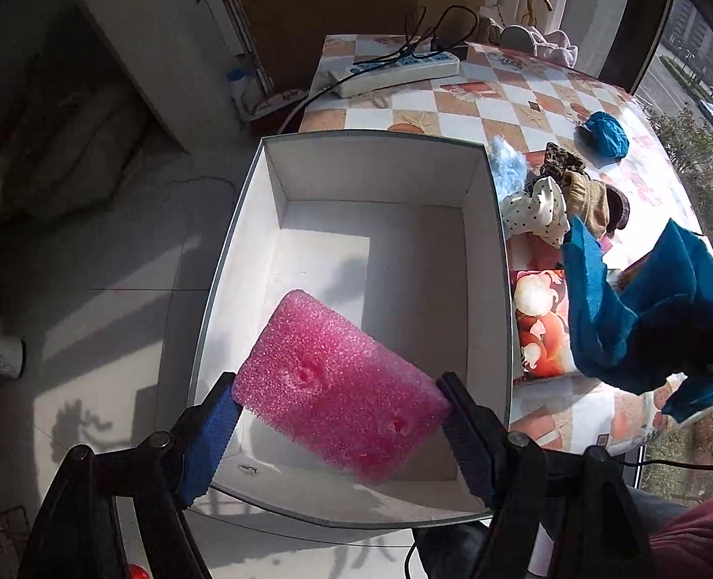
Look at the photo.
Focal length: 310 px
What's the depth to the spot at pixel <419, 112> (cm)?
Answer: The photo places the spot at pixel <419, 112> at a depth of 38.4 centimetres.
what is distance of the spot at pixel <289, 298> to the camera
[cm]
Answer: Looking through the camera, the spot at pixel <289, 298> is about 10.0 centimetres away.
Between the spot at pixel <181, 200> and the spot at pixel <428, 384>, which is further from where the shot was taken?
Answer: Between the spot at pixel <428, 384> and the spot at pixel <181, 200>, the object deeper in the scene is the spot at pixel <181, 200>.
What's the difference between how far the spot at pixel <189, 146> is and how far the spot at pixel <219, 264> is from the camera (cm)?
Answer: In this image, the spot at pixel <189, 146> is behind the spot at pixel <219, 264> by roughly 92.8 centimetres.
How far does the camera sit from the spot at pixel <374, 168> (cm)?
Answer: The photo places the spot at pixel <374, 168> at a depth of 28.3 centimetres.
